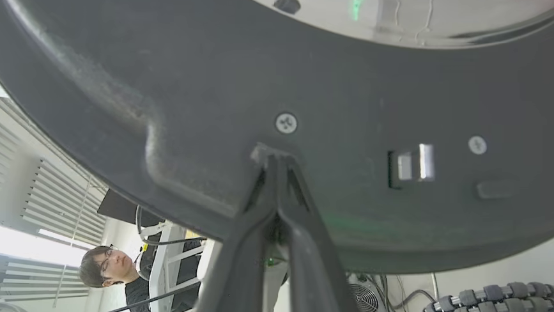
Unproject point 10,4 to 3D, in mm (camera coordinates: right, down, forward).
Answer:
(-97, -55, 108)

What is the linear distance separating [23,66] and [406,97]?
0.15 metres

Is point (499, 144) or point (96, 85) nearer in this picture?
point (96, 85)

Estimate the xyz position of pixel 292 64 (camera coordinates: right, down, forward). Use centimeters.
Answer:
(0.6, -3.7, 12.5)

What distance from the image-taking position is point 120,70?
10.9cm

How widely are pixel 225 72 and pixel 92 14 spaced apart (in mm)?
52

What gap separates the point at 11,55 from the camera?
0.11 m

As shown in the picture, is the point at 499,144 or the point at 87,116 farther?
the point at 499,144

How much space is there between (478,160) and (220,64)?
10.8cm

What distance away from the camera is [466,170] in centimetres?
12.4

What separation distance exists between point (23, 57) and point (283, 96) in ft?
0.31

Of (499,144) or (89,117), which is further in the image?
(499,144)

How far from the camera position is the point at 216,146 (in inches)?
4.39

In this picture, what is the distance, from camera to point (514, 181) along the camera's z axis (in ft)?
0.42

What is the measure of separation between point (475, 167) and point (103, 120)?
0.14 m

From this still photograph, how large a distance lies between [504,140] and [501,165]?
0.01 metres

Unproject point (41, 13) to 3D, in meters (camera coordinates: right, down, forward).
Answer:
(-0.084, -0.051, 0.107)

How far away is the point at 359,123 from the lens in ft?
0.40

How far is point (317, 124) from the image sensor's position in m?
0.12

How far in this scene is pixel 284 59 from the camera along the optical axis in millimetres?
125

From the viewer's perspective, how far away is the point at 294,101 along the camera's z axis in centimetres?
11.9
